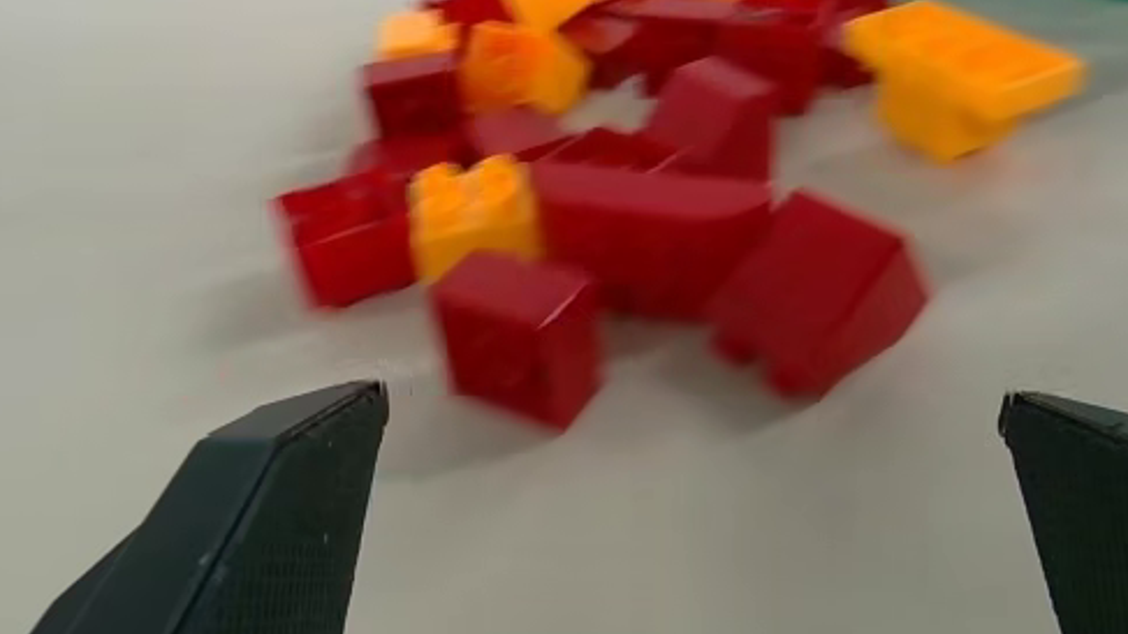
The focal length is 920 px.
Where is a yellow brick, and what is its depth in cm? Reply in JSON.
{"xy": [480, 209], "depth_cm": 21.2}
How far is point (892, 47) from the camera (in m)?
0.252
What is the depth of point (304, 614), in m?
0.076
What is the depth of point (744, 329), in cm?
19.5
